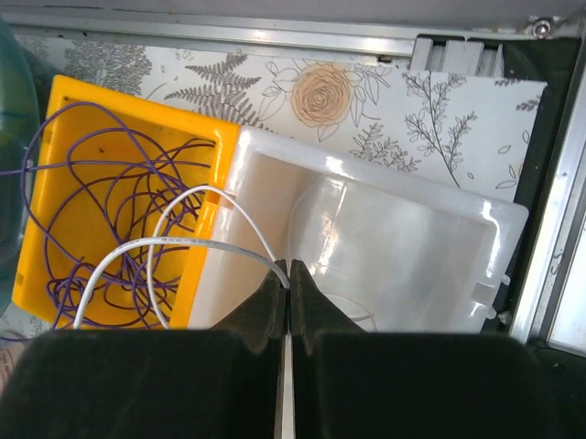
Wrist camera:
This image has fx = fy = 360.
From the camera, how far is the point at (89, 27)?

The depth is 318mm.

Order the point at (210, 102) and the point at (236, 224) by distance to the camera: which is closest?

I'd say the point at (236, 224).

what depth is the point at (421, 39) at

Somewhere near 229mm.

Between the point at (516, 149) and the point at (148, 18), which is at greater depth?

The point at (148, 18), I'd say.

